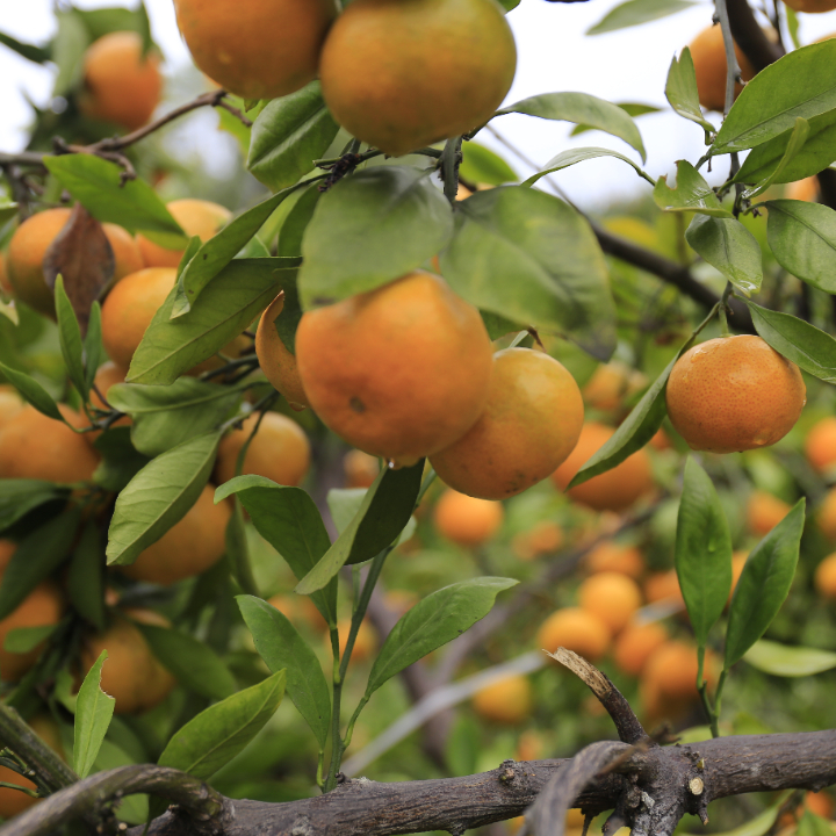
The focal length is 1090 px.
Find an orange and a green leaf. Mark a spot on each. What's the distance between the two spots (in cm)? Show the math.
Orange: at (397, 368), depth ≈ 31.6 cm
Green leaf: at (701, 552), depth ≈ 48.5 cm
Offset in the image plane ≈ 15.1 cm
Depth offset = 48.5 - 31.6 = 16.9 cm
Distance = √(offset in the image plane² + depth offset²) = √(15.1² + 16.9²) = 22.7 cm
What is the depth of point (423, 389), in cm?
31.7
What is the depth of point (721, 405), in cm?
40.1
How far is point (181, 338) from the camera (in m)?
0.388
